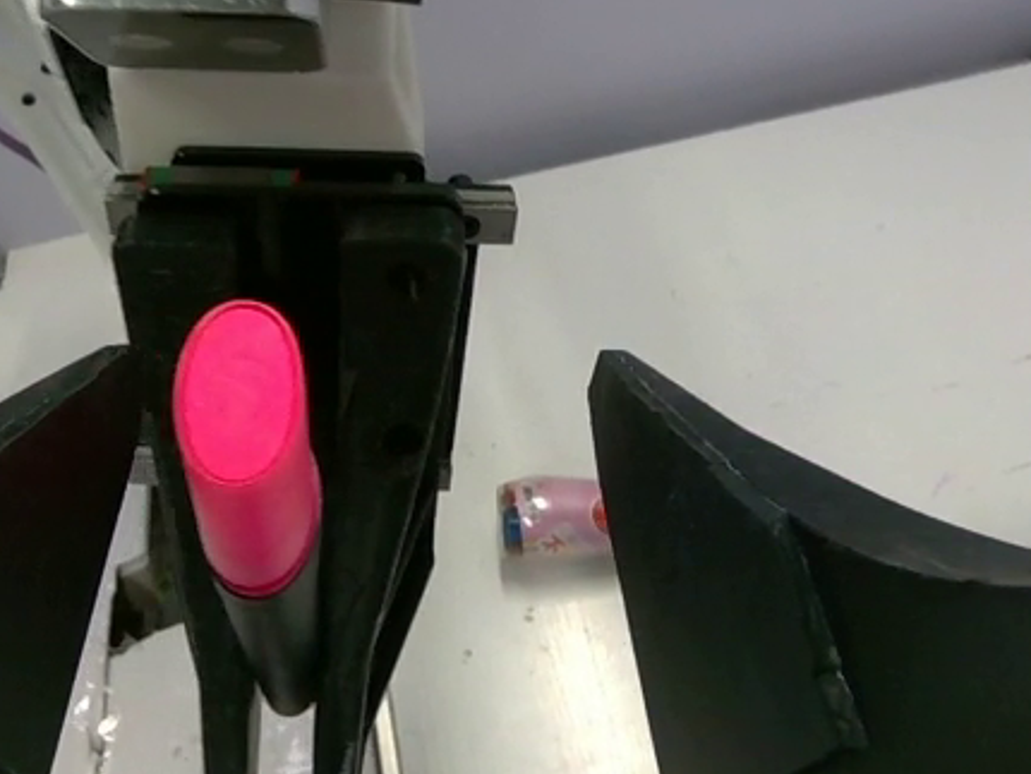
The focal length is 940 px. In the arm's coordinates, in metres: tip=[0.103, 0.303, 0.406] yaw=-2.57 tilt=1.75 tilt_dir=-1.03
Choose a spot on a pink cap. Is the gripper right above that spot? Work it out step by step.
Pink cap: pixel (240, 384)
Spot straight below the gripper: (404, 528)
Error right in the image ≈ -0.010 m
Error up in the image ≈ -0.022 m, after correcting for the viewing angle (in raw pixels, the point is above the landing spot)
Image right, in the arm's axes = (cos(yaw), sin(yaw)) = (cos(-2.57), sin(-2.57)) = (-0.841, -0.541)
Image up, in the arm's axes = (-sin(yaw), cos(yaw)) = (0.541, -0.841)
Move = error right * image right + error up * image up = -0.010 * (-0.841, -0.541) + (-0.022) * (0.541, -0.841) = (-0.003, 0.024) m
Goal = tip + move = (0.103, 0.303) + (-0.003, 0.024) = (0.100, 0.327) m
Distance to move = sqrt((-0.003)^2 + 0.024^2) = 0.024 m
Lined up (within 0.02 m)? 0.024 >= 0.02, so no
